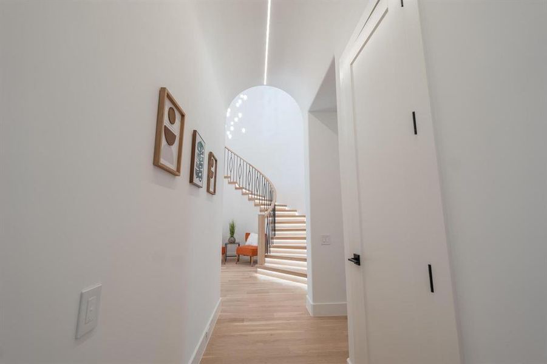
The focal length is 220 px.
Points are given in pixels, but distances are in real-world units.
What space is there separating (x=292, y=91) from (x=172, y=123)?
8.33ft

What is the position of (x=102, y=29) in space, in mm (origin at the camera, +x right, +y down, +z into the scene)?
(-552, -494, 723)

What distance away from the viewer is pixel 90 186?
26.7 inches

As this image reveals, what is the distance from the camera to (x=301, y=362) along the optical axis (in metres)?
1.89

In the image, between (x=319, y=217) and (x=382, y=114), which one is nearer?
(x=382, y=114)

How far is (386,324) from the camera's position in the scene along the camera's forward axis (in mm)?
1255

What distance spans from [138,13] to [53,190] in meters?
0.84

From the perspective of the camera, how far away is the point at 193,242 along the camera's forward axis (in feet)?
5.77

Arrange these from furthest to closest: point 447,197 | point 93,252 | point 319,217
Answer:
point 319,217, point 447,197, point 93,252

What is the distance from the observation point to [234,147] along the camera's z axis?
813 cm

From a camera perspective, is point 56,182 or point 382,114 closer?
point 56,182

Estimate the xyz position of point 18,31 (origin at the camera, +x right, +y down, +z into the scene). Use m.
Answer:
(-0.54, -0.32, 0.47)

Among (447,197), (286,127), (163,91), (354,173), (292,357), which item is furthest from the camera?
(286,127)

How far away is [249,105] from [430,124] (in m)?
8.09

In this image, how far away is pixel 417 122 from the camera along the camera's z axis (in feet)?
3.34

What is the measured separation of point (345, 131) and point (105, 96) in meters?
1.57

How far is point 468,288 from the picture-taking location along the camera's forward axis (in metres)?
0.78

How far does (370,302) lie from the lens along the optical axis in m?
1.42

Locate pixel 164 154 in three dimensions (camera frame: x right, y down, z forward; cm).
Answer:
(-58, -15, 120)

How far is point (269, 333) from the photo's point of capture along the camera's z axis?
7.70ft

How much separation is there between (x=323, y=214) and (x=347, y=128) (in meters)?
1.54

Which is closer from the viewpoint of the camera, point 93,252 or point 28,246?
point 28,246

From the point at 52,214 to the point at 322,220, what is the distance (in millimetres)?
2798
